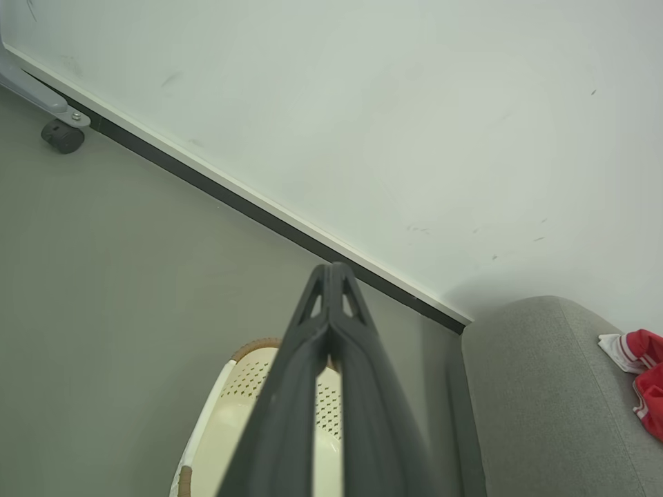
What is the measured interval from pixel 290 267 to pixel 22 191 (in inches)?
19.12

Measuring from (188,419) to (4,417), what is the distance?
0.686ft

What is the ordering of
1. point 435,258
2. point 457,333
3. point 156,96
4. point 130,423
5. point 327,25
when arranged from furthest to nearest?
point 457,333, point 435,258, point 156,96, point 327,25, point 130,423

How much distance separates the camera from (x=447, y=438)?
675mm

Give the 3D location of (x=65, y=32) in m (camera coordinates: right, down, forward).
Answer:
(-0.464, -0.378, 0.562)

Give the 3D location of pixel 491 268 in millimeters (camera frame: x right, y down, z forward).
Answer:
(377, 49, 779)

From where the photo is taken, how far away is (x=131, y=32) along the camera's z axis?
55.6 centimetres

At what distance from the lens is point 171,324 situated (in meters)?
0.522

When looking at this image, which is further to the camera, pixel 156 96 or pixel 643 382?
pixel 156 96

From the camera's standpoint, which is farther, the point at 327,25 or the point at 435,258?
the point at 435,258

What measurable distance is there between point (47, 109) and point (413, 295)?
83.3cm

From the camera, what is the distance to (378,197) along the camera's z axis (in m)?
0.701

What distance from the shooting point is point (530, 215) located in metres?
0.687

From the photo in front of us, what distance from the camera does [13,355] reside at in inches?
15.05

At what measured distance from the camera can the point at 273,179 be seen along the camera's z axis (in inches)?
27.59

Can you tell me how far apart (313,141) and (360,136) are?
8.8 centimetres

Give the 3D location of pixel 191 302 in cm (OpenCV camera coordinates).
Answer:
(-23.9, 9.4, 56.4)

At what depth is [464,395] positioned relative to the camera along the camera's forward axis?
0.667 m

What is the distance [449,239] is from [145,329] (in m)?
0.618

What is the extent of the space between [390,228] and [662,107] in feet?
1.664

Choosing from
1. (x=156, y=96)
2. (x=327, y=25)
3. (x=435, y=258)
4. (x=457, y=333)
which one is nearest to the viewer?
(x=327, y=25)

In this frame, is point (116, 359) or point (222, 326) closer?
point (116, 359)

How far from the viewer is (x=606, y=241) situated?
0.703 m
